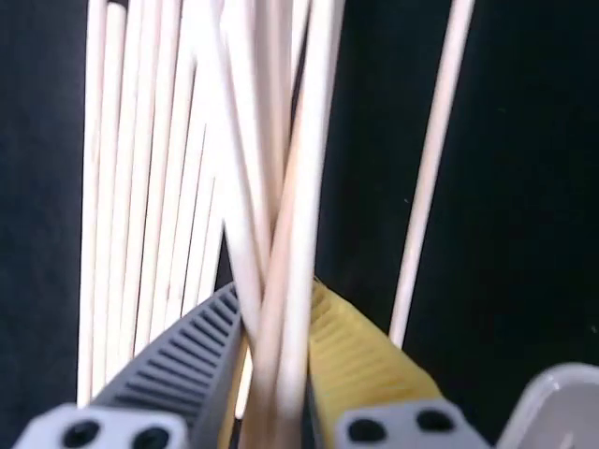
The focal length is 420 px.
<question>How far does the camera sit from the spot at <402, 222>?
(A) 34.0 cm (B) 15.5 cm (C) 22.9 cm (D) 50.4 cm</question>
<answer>(B) 15.5 cm</answer>
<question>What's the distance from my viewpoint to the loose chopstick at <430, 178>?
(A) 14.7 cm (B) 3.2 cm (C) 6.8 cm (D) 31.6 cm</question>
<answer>(A) 14.7 cm</answer>
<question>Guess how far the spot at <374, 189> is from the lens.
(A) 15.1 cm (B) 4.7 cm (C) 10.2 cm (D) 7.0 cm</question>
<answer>(A) 15.1 cm</answer>
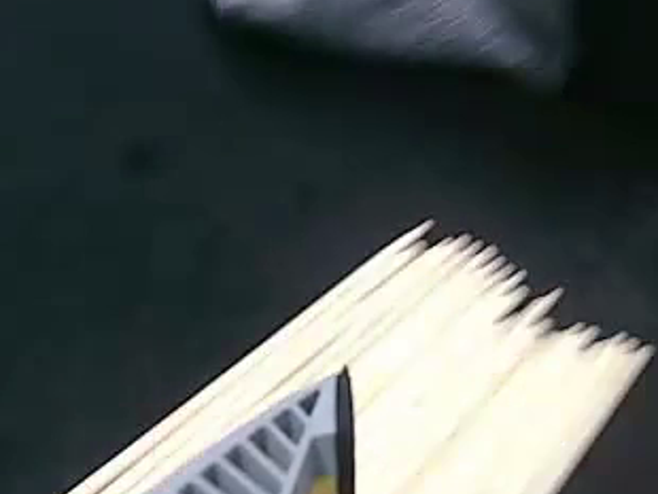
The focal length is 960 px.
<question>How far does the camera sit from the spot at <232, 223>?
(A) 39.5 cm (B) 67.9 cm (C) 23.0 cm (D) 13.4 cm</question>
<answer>(A) 39.5 cm</answer>
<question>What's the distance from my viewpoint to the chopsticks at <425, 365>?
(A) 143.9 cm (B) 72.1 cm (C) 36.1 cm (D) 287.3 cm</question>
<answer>(C) 36.1 cm</answer>
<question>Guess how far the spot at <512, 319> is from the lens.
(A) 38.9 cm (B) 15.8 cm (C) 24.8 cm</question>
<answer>(A) 38.9 cm</answer>
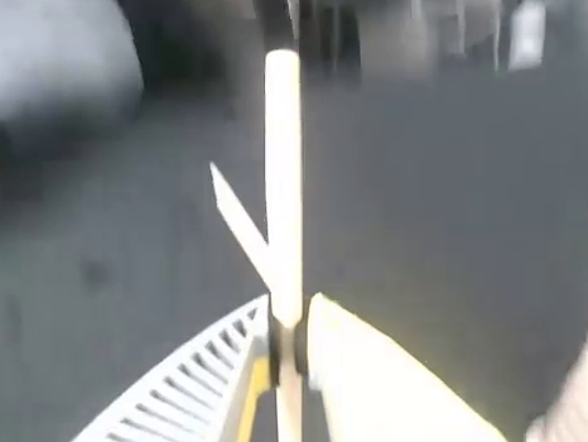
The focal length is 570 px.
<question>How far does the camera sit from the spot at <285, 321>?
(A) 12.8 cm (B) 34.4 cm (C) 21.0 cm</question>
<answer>(A) 12.8 cm</answer>
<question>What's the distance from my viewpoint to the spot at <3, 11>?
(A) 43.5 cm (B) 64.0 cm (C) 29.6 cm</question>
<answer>(A) 43.5 cm</answer>
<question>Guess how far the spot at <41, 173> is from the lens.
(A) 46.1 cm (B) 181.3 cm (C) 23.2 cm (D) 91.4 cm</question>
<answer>(A) 46.1 cm</answer>
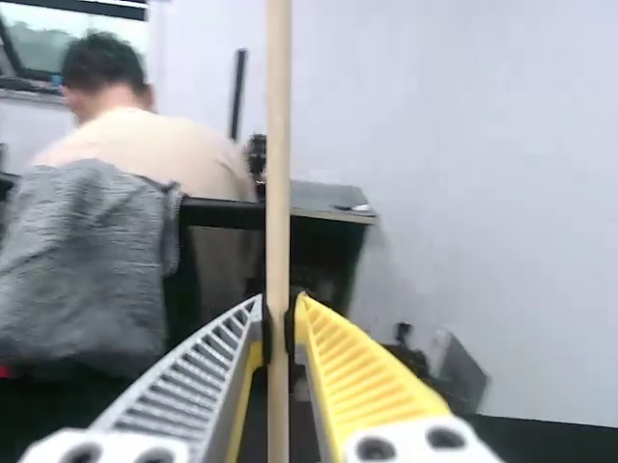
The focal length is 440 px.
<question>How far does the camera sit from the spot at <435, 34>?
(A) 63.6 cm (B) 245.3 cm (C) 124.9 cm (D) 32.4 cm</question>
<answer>(C) 124.9 cm</answer>
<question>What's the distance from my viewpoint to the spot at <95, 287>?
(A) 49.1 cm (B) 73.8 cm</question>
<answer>(A) 49.1 cm</answer>
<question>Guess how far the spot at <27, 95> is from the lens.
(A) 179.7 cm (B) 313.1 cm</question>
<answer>(A) 179.7 cm</answer>
